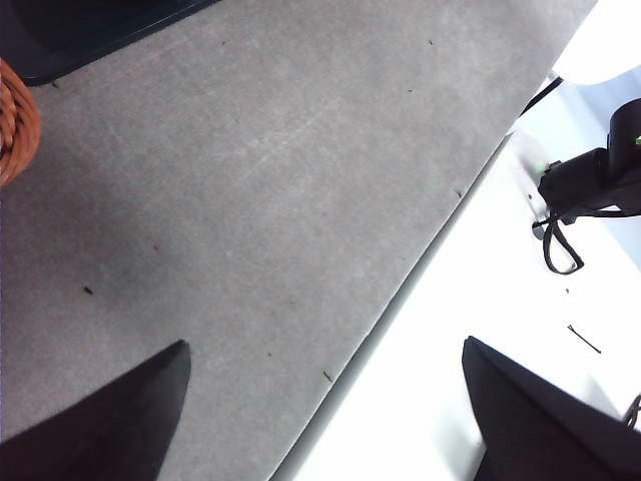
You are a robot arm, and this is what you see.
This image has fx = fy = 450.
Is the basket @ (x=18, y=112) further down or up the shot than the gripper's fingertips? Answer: Up
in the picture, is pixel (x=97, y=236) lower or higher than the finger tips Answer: Higher
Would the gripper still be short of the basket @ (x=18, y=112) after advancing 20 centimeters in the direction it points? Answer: No
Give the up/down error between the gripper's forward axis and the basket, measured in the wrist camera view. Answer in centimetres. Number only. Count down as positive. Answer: -5.4
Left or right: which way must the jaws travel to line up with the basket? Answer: left
